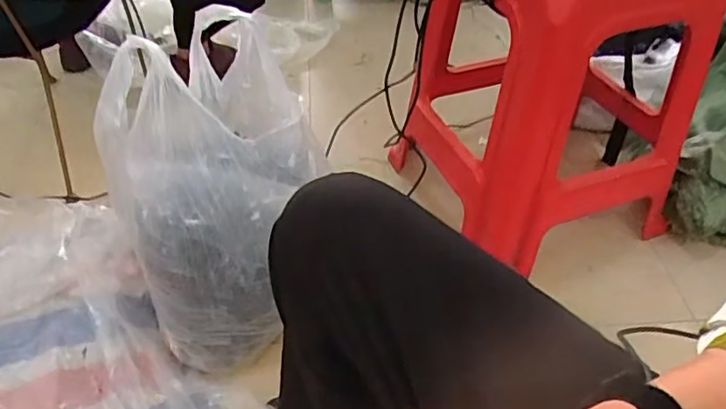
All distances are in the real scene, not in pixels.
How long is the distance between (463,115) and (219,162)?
2.296 ft

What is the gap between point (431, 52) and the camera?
1017 millimetres

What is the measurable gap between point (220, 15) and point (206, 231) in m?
0.26

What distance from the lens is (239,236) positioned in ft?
2.39

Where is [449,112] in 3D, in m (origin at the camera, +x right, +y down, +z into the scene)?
(0.180, -0.191, 1.227)

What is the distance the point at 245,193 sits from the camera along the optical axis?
71.4cm

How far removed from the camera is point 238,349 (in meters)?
0.82

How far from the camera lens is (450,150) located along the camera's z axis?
94.6 cm

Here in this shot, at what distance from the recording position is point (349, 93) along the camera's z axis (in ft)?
4.83

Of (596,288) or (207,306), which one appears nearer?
(207,306)

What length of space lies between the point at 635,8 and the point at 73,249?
2.923ft

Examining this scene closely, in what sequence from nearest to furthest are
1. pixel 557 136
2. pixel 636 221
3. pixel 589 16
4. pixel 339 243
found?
1. pixel 339 243
2. pixel 589 16
3. pixel 557 136
4. pixel 636 221

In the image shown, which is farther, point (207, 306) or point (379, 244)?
point (207, 306)

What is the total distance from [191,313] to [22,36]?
56.4 centimetres

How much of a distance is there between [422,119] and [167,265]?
1.564 ft

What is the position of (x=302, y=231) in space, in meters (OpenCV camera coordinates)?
(-0.044, 0.020, 0.426)

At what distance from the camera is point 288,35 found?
146.4 centimetres

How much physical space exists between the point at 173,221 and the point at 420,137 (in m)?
0.47

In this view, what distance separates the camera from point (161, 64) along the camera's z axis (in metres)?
0.65

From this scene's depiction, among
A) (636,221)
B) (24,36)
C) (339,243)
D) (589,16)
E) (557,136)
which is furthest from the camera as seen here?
(636,221)

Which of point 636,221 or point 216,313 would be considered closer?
point 216,313

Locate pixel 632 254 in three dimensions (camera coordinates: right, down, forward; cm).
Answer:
(47.7, 8.8, 103.9)

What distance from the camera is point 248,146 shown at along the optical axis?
680 millimetres
